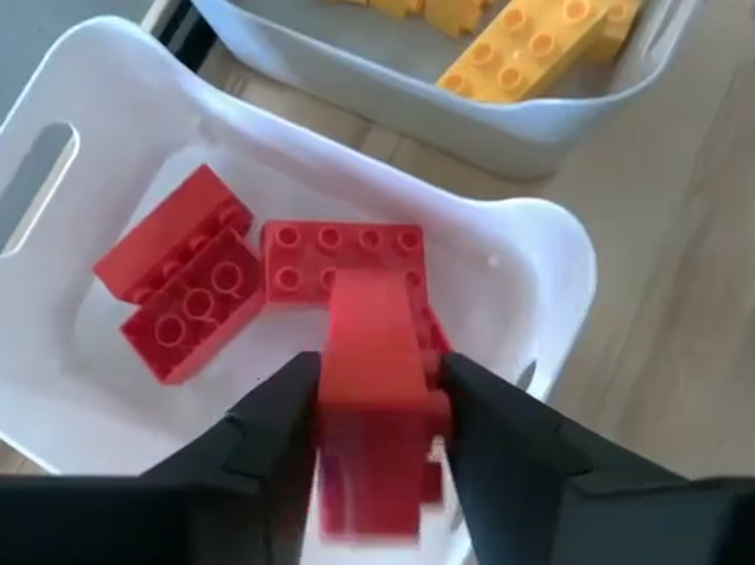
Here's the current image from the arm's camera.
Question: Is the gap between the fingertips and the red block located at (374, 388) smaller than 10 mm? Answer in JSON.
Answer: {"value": false}

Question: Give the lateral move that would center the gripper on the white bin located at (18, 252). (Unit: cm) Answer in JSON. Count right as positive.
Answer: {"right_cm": -14.4}

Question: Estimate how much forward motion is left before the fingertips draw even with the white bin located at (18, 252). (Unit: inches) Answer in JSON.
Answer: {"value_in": 4.2}

